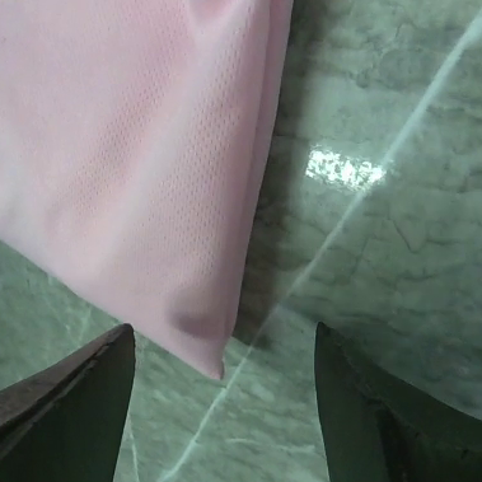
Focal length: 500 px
the pink cloth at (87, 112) separation from fingertips ... 80 mm
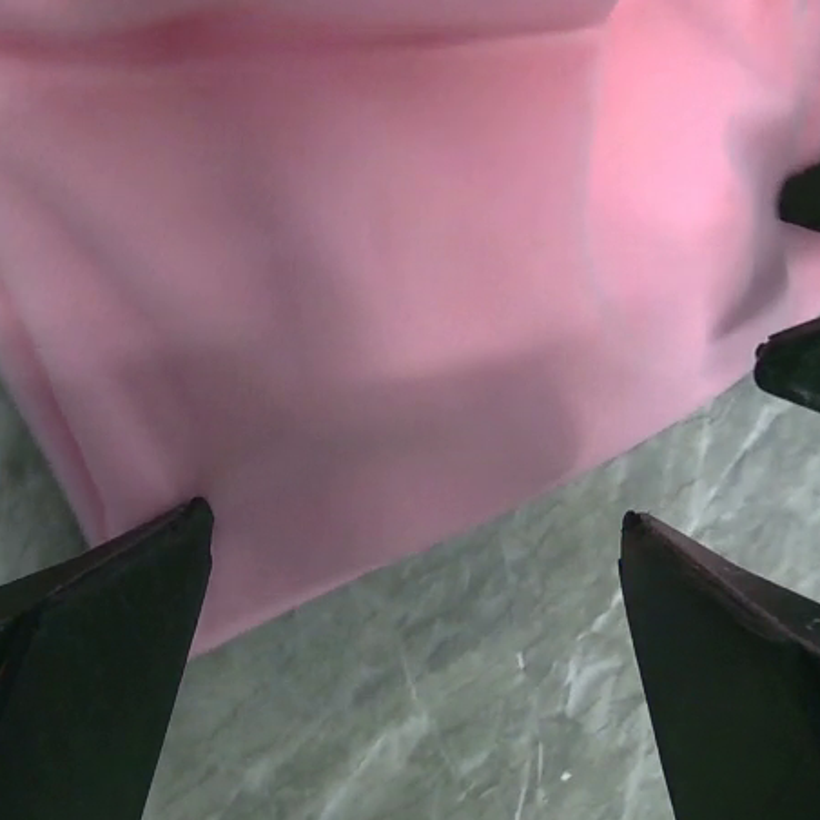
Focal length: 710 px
the pink cloth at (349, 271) separation from fingertips ... 58 mm
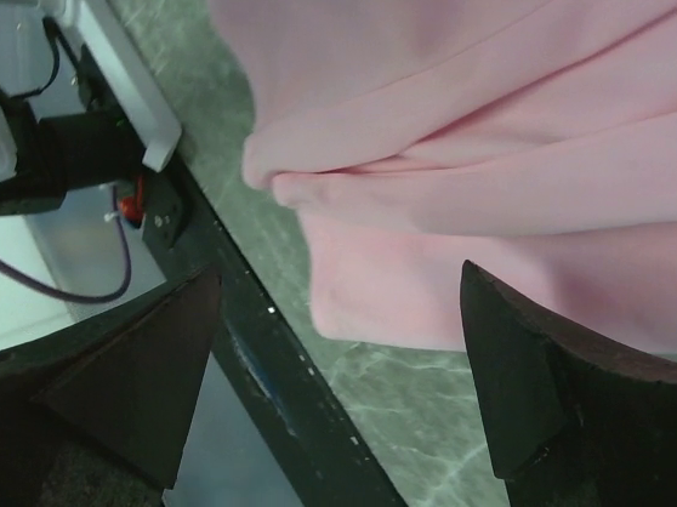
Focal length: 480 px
the pink cloth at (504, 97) separation from fingertips ... 94 mm
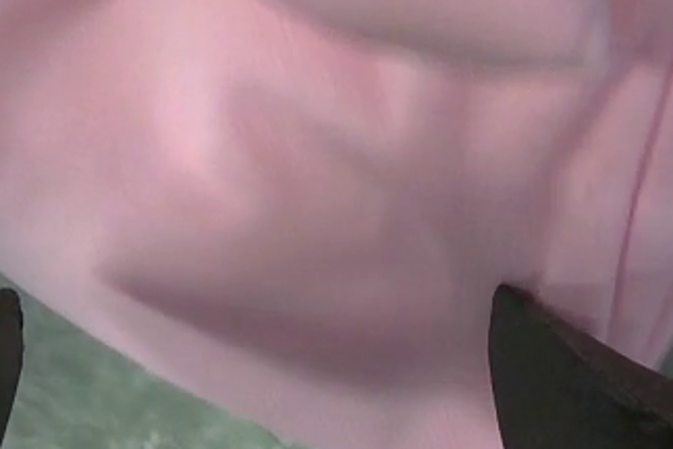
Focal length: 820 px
the pink cloth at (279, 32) separation from fingertips ... 50 mm
